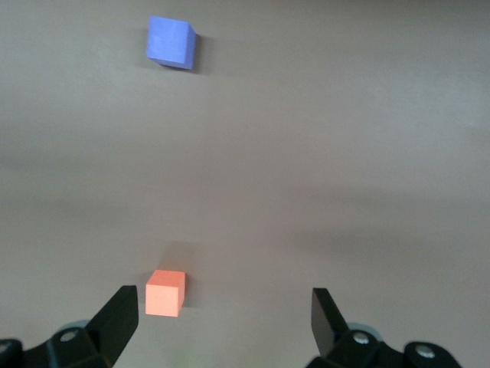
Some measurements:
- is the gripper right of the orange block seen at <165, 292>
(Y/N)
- Y
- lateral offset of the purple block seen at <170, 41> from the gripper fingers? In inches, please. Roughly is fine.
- 4 in to the left, more or less.
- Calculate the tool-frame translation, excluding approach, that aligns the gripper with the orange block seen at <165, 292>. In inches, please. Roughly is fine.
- Move the gripper 5 in to the left and 7 in down.
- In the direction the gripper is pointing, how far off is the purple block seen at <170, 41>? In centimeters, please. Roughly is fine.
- 32 cm in the pointing direction.
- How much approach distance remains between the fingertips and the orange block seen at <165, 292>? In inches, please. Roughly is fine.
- Roughly 15 in.
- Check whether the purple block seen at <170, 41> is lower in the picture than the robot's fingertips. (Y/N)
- N.
